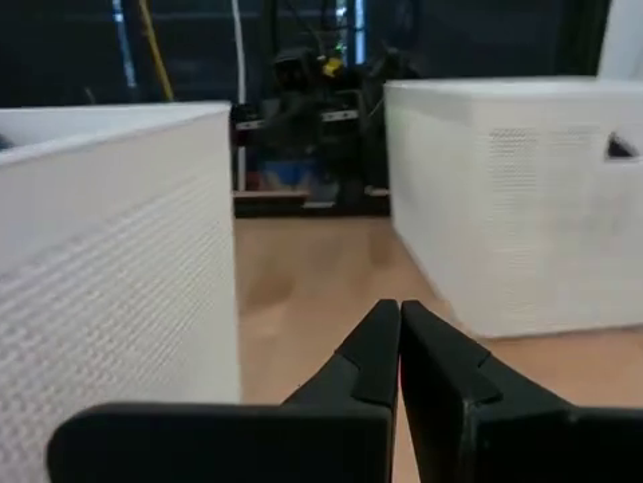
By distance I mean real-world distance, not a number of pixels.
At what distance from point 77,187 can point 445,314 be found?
0.390 m

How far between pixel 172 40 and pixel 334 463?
2811 millimetres

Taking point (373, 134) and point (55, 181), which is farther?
point (373, 134)

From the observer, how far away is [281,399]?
34.4 centimetres

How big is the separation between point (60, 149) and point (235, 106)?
0.506 metres

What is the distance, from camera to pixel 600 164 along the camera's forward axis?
32.1 cm

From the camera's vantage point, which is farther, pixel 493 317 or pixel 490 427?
pixel 493 317

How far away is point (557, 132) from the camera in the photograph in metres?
0.307

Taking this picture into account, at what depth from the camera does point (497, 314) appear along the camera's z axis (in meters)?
0.390

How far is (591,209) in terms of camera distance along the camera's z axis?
1.115ft

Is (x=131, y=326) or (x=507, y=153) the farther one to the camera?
(x=507, y=153)

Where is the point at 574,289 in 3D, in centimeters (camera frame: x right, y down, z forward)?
(23.2, 4.4, 38.2)

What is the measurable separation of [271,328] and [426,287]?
0.191 m

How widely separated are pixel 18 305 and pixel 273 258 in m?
0.496

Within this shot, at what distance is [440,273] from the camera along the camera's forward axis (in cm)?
46.0

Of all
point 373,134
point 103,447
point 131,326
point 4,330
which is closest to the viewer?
point 103,447

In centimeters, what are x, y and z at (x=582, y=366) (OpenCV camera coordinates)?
(22.9, 11.0, 36.4)

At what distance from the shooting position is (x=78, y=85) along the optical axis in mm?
2572

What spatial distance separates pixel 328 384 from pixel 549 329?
0.411m

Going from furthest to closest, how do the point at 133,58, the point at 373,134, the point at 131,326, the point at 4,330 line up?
the point at 133,58, the point at 373,134, the point at 131,326, the point at 4,330

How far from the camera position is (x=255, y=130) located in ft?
1.913

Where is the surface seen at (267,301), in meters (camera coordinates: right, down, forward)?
(-0.060, 0.067, 0.494)

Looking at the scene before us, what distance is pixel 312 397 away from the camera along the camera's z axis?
0.197ft
